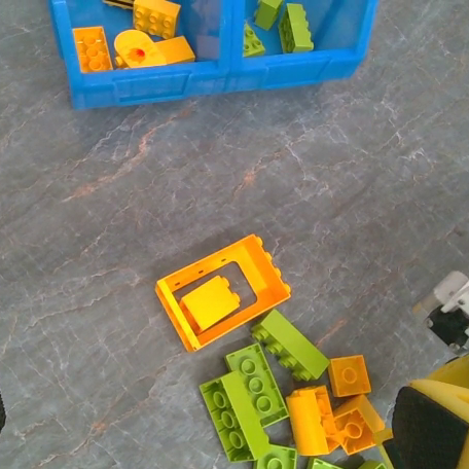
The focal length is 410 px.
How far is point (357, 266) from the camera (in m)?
0.401
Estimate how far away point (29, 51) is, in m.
0.430
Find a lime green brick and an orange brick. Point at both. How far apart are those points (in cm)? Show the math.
Lime green brick: at (245, 441), depth ≈ 30.4 cm
Orange brick: at (348, 372), depth ≈ 35.2 cm
Gap across the image ≈ 10.3 cm
Depth gap = 35.2 − 30.4 = 4.8 cm
Distance = √(gap across the image² + depth gap²) = √(10.3² + 4.8²) = 11.4 cm
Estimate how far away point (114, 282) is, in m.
0.360
